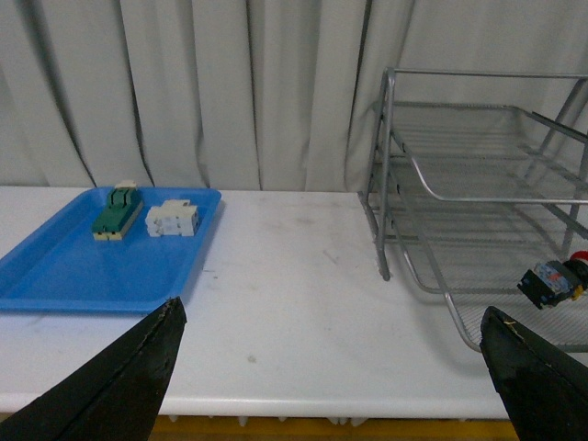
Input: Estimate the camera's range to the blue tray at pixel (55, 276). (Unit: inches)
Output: Roughly 20.3 inches from the viewpoint.
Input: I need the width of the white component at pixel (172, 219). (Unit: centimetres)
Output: Looks like 8.0 centimetres.
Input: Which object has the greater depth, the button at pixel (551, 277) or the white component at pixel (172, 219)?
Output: The white component is farther.
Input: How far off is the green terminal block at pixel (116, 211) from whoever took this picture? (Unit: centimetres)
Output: It's about 60.4 centimetres away.
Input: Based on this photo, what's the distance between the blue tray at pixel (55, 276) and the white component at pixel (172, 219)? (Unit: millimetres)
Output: About 179 millimetres apart.
